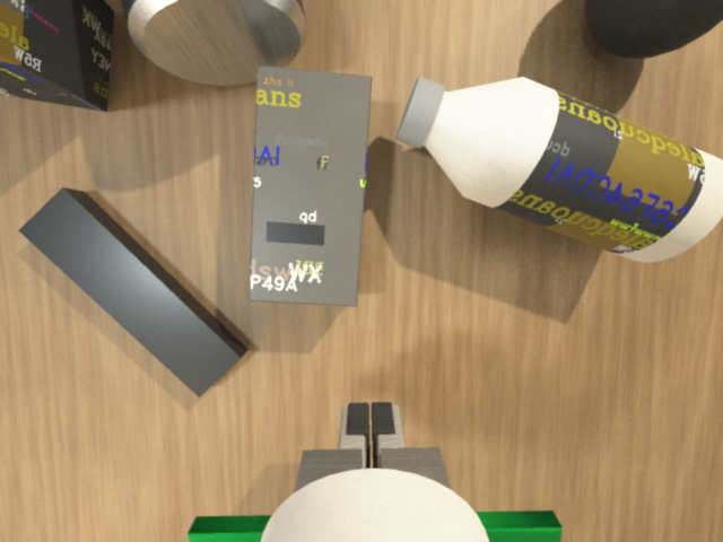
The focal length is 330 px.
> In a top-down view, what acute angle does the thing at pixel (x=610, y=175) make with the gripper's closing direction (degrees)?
21°
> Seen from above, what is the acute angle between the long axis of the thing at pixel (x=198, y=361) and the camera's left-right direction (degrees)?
47°
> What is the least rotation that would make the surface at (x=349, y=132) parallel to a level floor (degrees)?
0°
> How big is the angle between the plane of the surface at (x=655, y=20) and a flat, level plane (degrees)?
70°
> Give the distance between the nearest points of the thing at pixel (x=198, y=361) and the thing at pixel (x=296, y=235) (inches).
1.3 inches
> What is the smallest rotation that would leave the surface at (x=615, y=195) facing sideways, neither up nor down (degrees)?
64°
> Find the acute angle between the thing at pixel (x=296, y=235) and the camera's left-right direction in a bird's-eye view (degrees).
86°
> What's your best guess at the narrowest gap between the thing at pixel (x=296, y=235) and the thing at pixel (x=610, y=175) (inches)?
0.6 inches
